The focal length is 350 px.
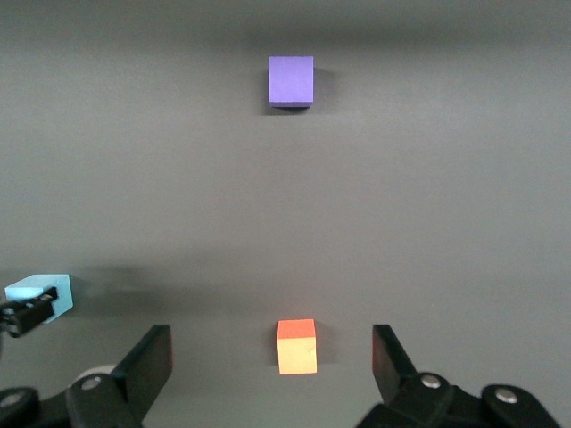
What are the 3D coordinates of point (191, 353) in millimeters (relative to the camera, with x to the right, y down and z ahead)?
(-172, 247, 614)

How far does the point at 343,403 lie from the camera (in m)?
0.629

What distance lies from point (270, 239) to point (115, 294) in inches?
11.34

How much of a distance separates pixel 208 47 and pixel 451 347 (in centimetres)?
64.3

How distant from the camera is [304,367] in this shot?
0.552 metres

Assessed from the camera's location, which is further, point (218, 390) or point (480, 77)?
point (218, 390)

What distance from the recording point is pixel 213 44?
20.36 inches

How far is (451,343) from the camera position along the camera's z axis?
605 millimetres

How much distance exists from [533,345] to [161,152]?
0.718 m

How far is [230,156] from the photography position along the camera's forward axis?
548 millimetres

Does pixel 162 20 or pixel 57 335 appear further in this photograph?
pixel 57 335

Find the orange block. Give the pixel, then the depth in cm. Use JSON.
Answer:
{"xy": [297, 345], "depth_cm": 54.5}

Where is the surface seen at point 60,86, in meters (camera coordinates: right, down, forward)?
(-0.353, -0.201, 0.530)

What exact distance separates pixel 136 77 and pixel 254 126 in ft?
0.640

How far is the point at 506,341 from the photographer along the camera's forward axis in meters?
0.604

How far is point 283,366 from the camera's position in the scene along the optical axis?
1.812 ft

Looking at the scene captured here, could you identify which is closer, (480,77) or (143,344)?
(143,344)

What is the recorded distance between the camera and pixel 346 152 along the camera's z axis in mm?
545
